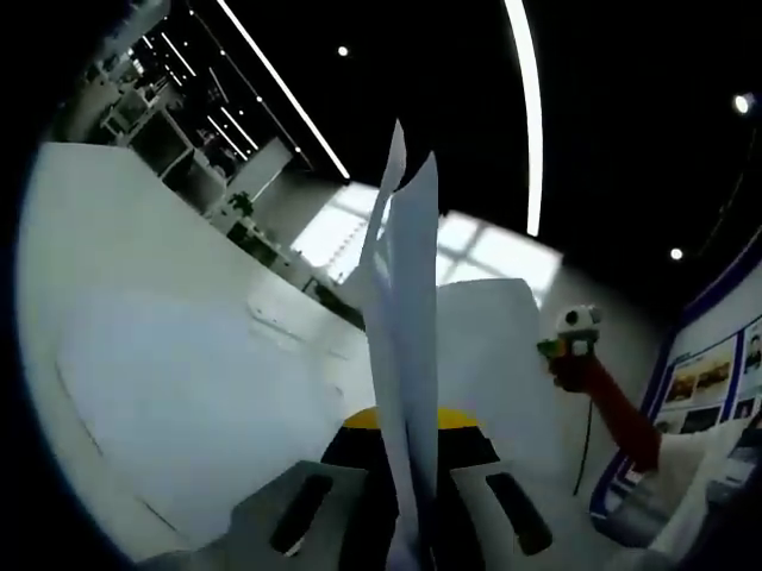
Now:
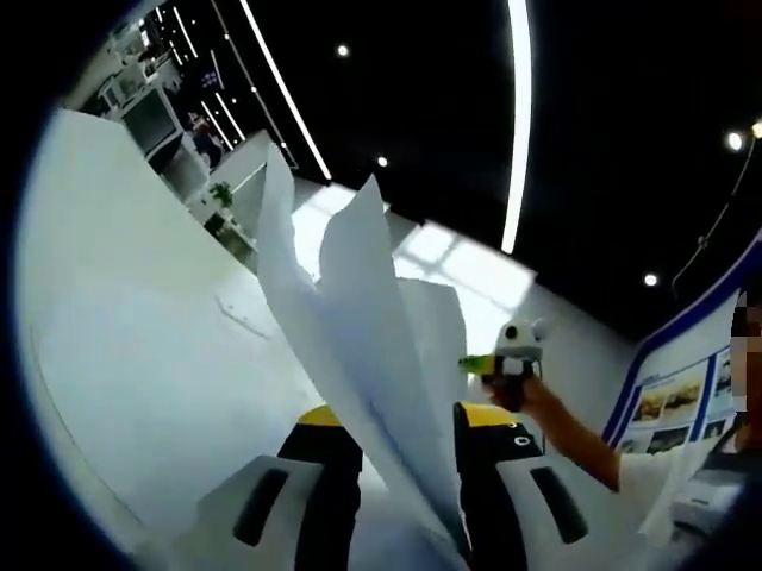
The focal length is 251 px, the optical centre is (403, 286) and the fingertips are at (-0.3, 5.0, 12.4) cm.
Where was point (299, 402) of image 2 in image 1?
[335, 404]
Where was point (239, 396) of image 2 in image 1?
[274, 401]
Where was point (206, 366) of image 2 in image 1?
[239, 373]
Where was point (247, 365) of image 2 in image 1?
[281, 369]
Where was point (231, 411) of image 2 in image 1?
[266, 417]
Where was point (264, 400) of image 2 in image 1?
[300, 404]
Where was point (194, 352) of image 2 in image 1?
[226, 359]
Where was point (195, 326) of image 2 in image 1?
[225, 333]
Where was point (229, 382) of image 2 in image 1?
[263, 387]
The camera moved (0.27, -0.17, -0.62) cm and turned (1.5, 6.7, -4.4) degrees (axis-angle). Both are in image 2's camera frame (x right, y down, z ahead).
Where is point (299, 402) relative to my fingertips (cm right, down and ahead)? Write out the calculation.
Match in image 1: (335, 404)
Lens distortion: too large to triangulate
Depth ≈ 26.9 cm
Right of the camera ≈ -13.0 cm
Down from the camera ≈ 14.4 cm
Offset = (right, down, depth) - fingertips = (-13.0, 14.4, 26.9) - (-0.3, 5.0, 12.4) = (-12.7, 9.4, 14.5) cm
Between the fingers? no
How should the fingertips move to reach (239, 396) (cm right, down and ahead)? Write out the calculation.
Match in image 1: (274, 401)
Lens distortion: too large to triangulate
Depth ≈ 17.0 cm
Right of the camera ≈ -14.4 cm
Down from the camera ≈ 9.6 cm
Offset = (right, down, depth) - fingertips = (-14.4, 9.6, 17.0) - (-0.3, 5.0, 12.4) = (-14.1, 4.6, 4.6) cm
Between the fingers? no
